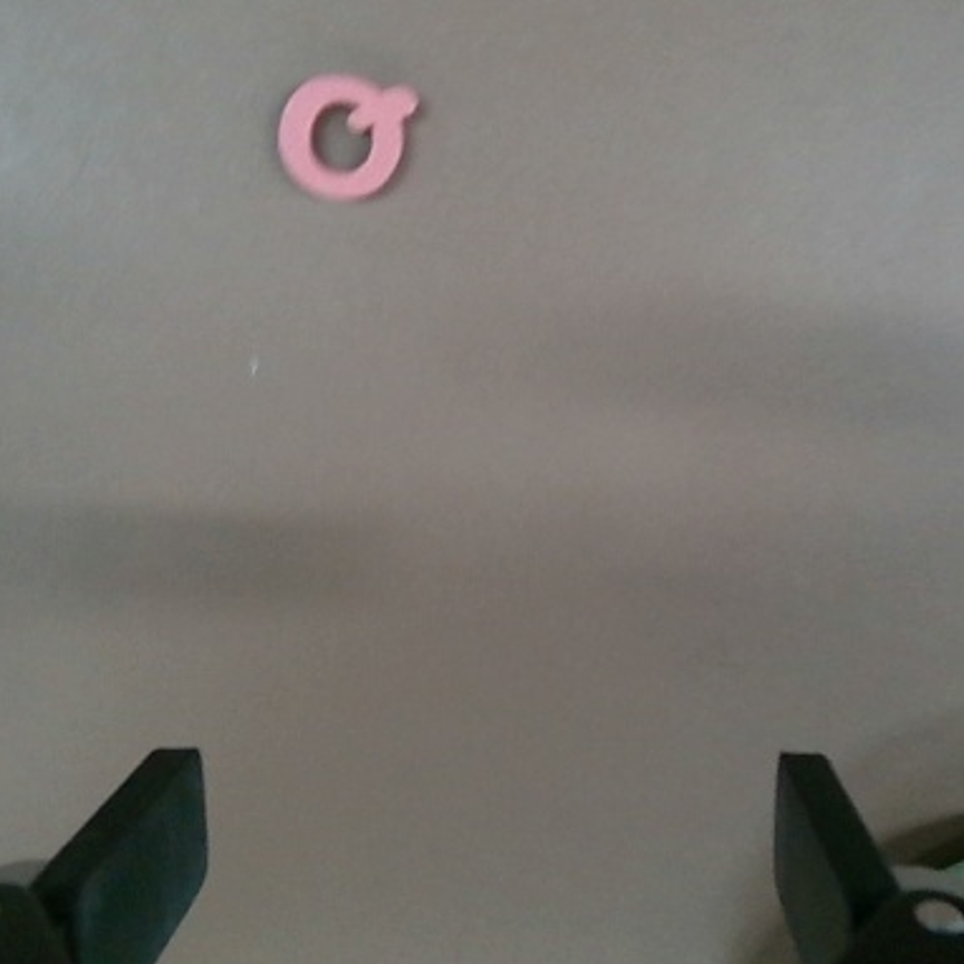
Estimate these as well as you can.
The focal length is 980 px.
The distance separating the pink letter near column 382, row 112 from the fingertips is 18.4cm.
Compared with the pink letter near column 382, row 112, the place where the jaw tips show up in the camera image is lower.
